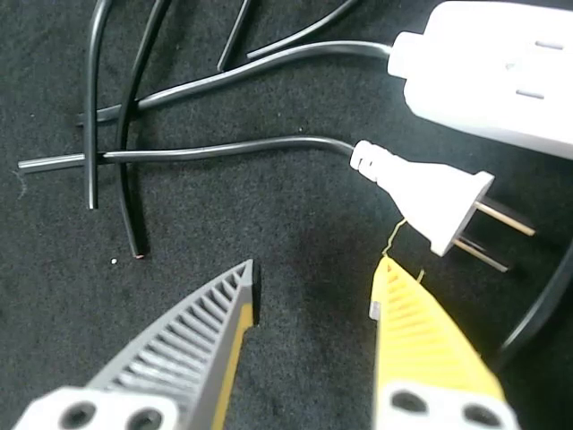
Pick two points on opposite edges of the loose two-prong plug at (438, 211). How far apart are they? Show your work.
Physical span ≈ 2.1 cm
Opposite edges: (430, 242), (450, 166)
Span in the image = √((450 − 430)² + (242 − 166)²) = 79 px
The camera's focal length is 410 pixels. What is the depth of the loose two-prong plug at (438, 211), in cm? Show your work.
Depth = focal length × physical span ÷ span in the image = 410 × 2.1 ÷ 79 = 10.9 cm
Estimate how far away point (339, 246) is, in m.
0.13
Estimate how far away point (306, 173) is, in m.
0.14
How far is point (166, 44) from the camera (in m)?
0.16
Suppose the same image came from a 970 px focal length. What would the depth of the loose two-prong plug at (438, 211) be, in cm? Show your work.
Depth = focal length × physical span ÷ span in the image = 970 × 2.1 ÷ 79 = 25.8 cm
